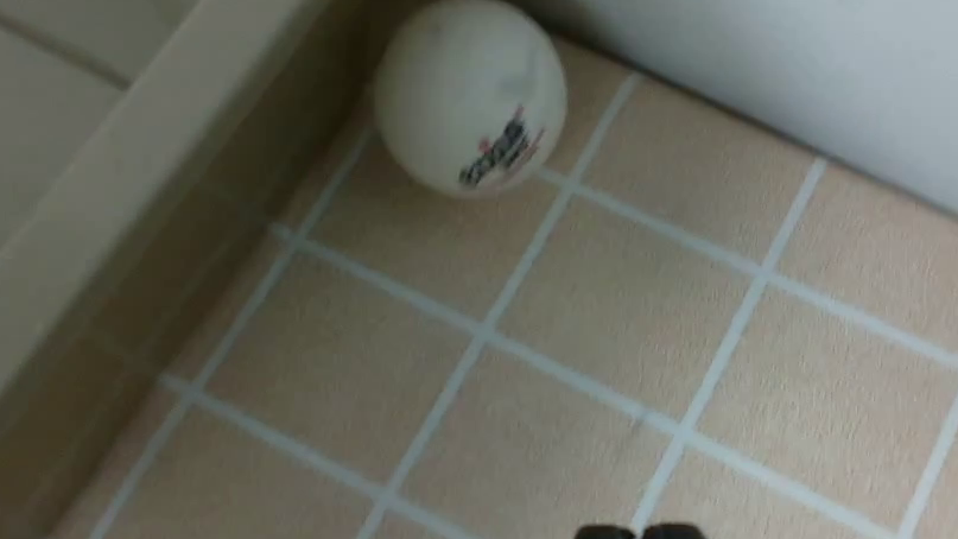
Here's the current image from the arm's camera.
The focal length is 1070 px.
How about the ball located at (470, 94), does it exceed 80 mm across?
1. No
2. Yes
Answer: 1.
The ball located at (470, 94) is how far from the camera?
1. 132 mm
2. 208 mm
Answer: 2.
